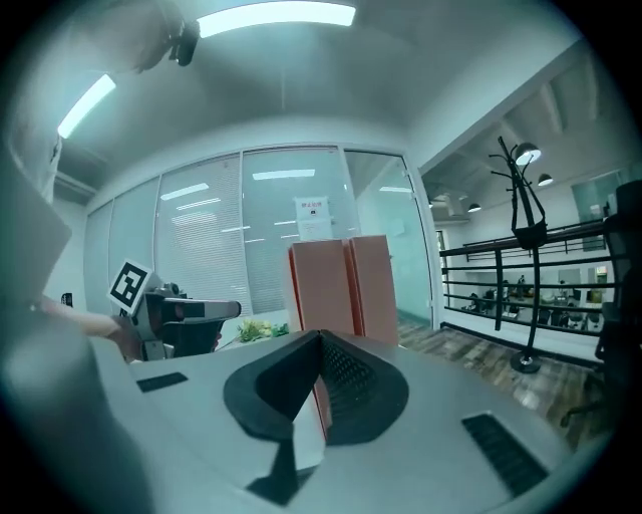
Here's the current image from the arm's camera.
**Depth-wise, point x=368, y=142 or point x=224, y=187: which comes first?**
Point x=224, y=187.

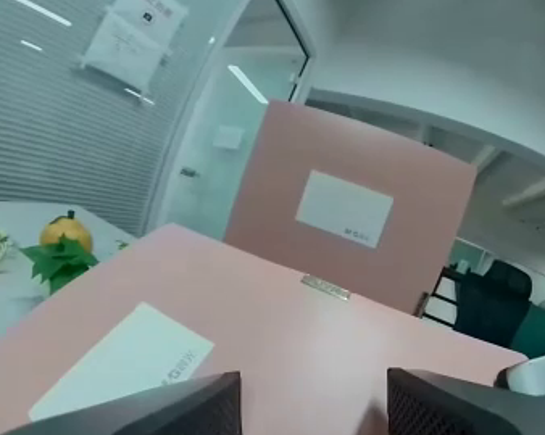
**Depth-wise, point x=526, y=169 or point x=215, y=392: which comes first?**
Point x=215, y=392.

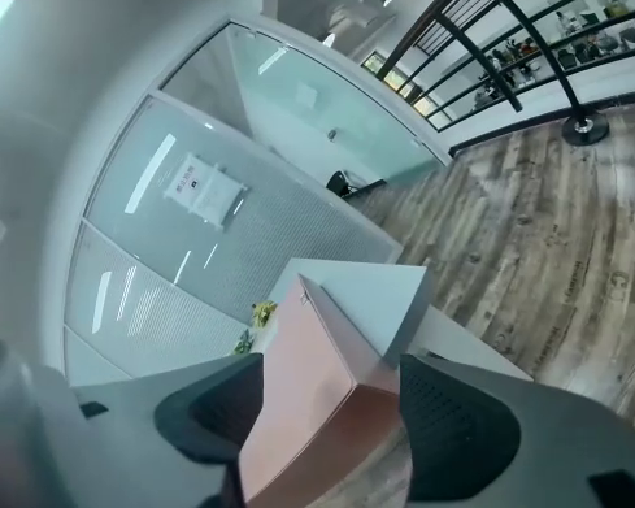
**Depth-wise, point x=166, y=230 or point x=465, y=229: which comes first?**
Point x=465, y=229.

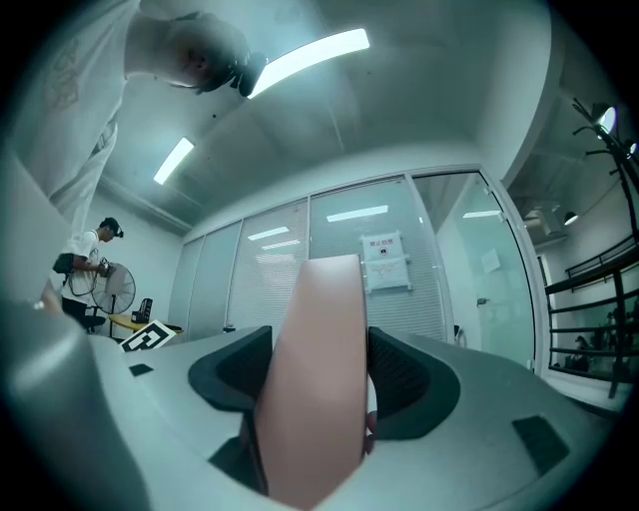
**Depth-wise, point x=294, y=148 or point x=210, y=205: which comes first?**
Point x=294, y=148.

